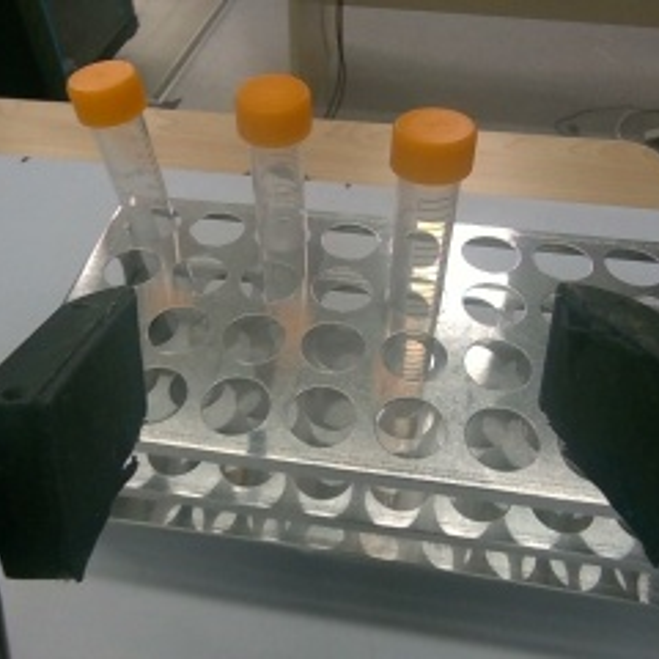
After a quarter turn clockwise, is the orange cap seen at x=432, y=133 above or below the orange-capped tube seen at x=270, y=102?
A: above
B: below
-> B
In a mirrored, selfie-style preview of this shot, which way from the orange cap seen at x=432, y=133 is the orange-capped tube: left or right?
A: right
B: left
-> A
